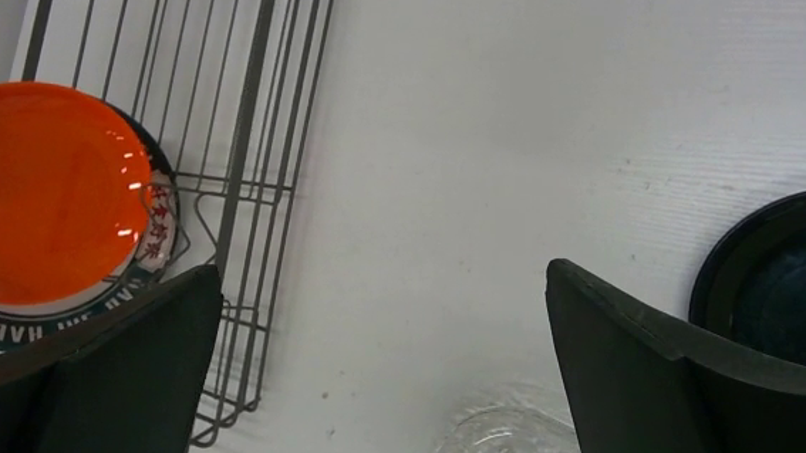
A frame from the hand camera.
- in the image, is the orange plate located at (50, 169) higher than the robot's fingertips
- Yes.
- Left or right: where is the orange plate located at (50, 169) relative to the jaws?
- Left.
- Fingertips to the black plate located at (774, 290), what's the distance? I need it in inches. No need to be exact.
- Around 10 inches.
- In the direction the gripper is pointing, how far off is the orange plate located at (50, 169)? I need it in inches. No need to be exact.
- Around 8 inches.
